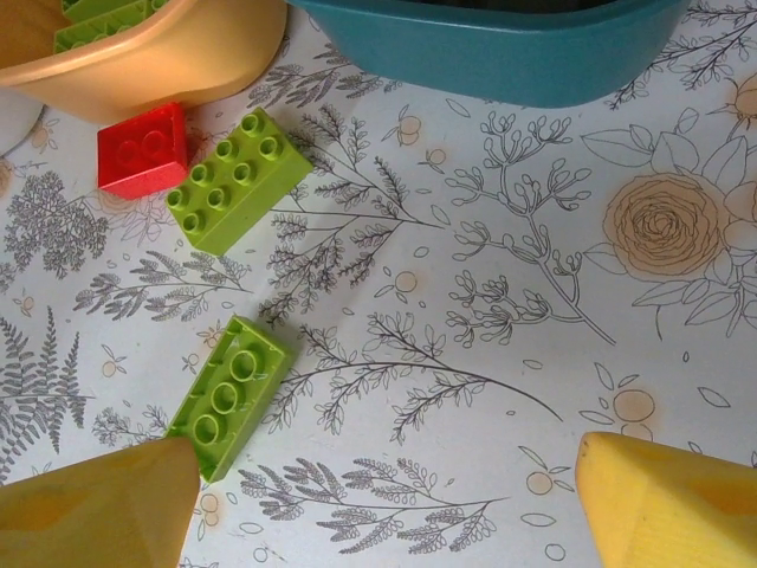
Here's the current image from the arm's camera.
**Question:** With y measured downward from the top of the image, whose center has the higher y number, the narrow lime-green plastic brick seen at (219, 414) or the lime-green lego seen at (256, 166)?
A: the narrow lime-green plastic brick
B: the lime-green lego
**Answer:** A: the narrow lime-green plastic brick

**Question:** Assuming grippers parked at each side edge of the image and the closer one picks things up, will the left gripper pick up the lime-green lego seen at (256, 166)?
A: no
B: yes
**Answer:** B: yes

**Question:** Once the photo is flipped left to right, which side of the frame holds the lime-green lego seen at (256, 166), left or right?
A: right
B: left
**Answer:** A: right

